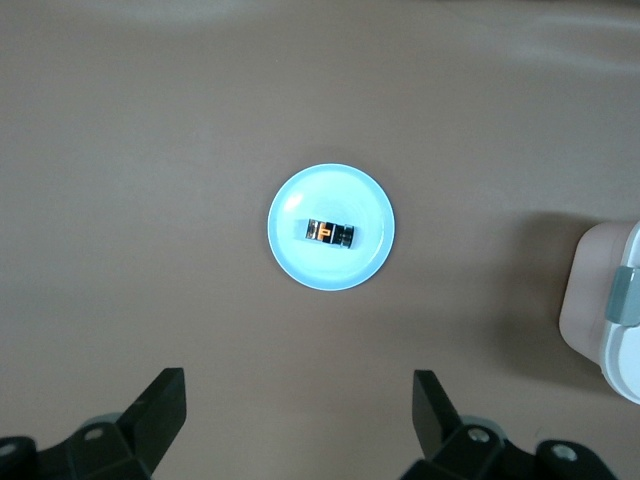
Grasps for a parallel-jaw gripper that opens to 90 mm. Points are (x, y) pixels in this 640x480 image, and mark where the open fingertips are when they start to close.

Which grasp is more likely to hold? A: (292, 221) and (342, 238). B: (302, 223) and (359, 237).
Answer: B

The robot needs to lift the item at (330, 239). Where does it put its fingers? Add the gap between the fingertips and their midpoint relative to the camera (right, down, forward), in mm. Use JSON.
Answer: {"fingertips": [[328, 249], [332, 216]], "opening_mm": 49, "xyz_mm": [10, -16, 575]}

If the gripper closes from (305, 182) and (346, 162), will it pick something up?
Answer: No

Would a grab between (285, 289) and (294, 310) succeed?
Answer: No

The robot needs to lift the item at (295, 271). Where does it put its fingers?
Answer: [[364, 247], [392, 261]]

